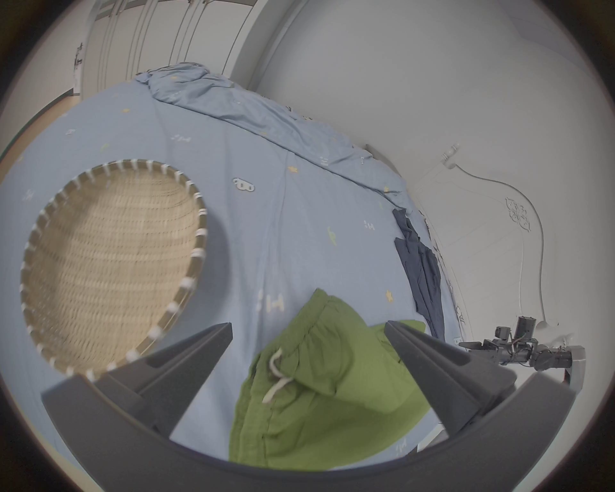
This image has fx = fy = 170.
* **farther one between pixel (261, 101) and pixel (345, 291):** Pixel (261, 101).
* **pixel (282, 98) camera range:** 1107 mm.
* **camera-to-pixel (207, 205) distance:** 266 mm.
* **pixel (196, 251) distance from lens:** 146 mm.
